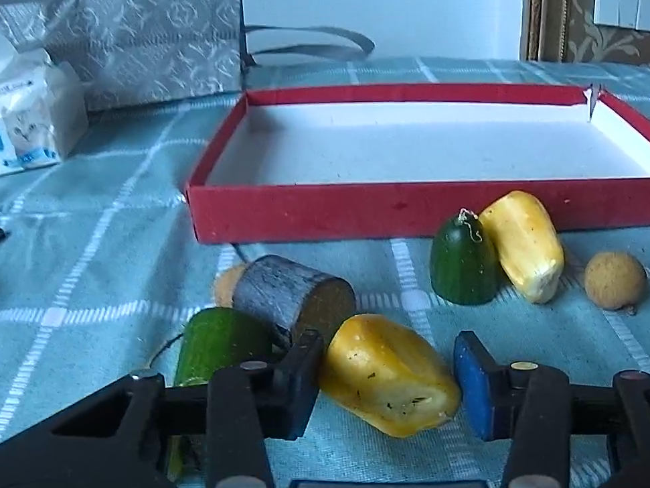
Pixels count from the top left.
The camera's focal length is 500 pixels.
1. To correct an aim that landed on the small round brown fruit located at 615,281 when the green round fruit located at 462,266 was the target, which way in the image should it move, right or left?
left
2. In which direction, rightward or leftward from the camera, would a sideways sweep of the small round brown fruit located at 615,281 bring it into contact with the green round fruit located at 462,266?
leftward
